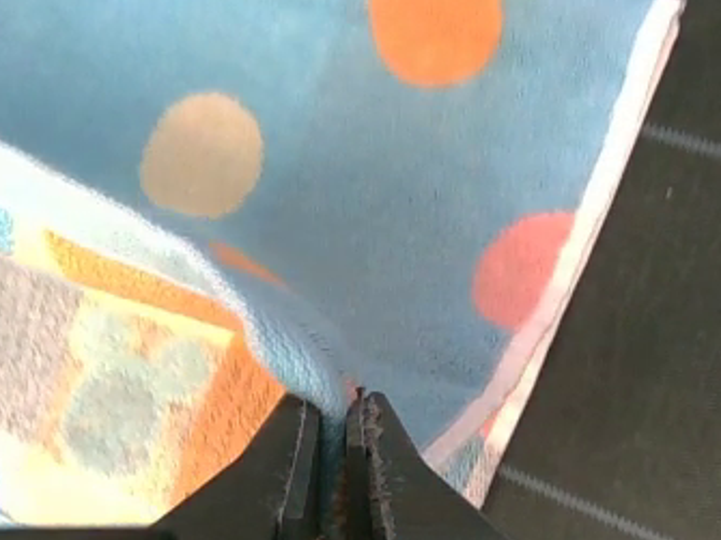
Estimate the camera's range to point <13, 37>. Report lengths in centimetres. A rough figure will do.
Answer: Somewhere near 31 centimetres.
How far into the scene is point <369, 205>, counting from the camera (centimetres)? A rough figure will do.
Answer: I'd say 26 centimetres.
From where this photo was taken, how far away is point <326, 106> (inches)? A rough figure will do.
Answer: 11 inches from the camera.
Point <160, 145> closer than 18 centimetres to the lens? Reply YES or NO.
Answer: NO
